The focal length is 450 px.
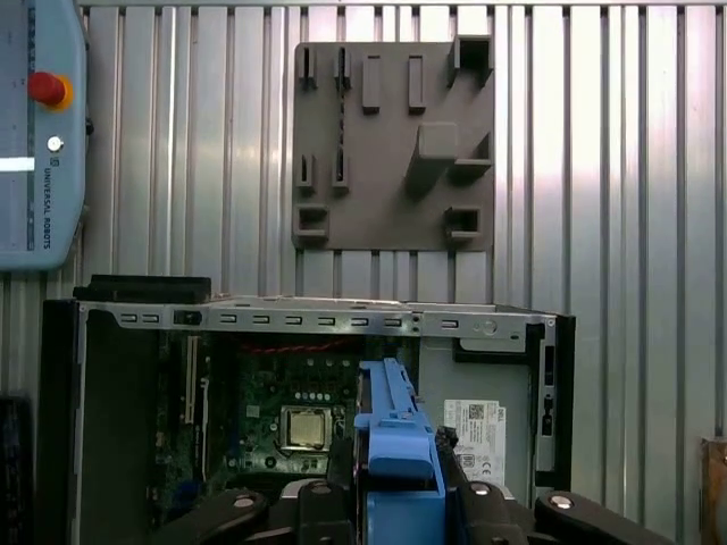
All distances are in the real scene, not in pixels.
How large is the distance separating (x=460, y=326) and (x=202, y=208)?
0.311 m

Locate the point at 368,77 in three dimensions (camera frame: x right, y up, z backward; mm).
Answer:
(5, 203, -454)

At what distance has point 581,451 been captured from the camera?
459 millimetres

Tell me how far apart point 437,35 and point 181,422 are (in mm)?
481

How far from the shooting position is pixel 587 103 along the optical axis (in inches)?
18.36

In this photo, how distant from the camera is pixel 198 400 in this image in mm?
391

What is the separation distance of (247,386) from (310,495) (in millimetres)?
371

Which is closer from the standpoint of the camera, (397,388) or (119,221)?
(397,388)

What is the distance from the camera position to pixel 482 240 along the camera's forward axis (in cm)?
46.1

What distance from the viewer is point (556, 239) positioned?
46.4cm

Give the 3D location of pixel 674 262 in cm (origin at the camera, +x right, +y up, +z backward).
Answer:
(32.2, 1.5, -46.0)

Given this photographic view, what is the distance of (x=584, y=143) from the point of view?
18.33 inches

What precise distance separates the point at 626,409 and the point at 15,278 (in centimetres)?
66.0

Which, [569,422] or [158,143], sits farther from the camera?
[158,143]

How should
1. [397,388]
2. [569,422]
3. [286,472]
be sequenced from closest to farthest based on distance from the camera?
[397,388]
[569,422]
[286,472]

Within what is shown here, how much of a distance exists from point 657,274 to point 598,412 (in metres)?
0.156

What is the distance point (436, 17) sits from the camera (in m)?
0.471

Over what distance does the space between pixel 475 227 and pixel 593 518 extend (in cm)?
34.7

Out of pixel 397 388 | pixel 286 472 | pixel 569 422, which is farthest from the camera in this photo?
pixel 286 472

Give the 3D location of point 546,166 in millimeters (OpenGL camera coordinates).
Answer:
(191, 116, -466)

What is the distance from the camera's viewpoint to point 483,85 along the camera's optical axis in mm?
459

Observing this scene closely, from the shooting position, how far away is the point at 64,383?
0.994 feet

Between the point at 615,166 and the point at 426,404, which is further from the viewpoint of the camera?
the point at 615,166
